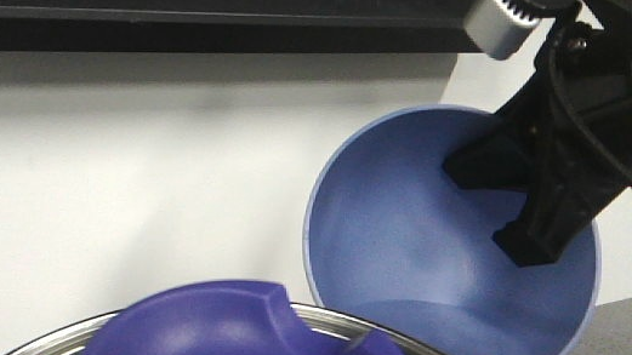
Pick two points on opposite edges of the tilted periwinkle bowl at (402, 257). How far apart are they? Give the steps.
Real size ≈ 14.0 cm
Edge pixels: (322, 170), (595, 299)
Size in the image = sqrt((595 - 322)^2 + (299 - 170)^2) = 302 px
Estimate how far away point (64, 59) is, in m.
0.415
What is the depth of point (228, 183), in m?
0.492
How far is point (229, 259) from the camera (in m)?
0.514
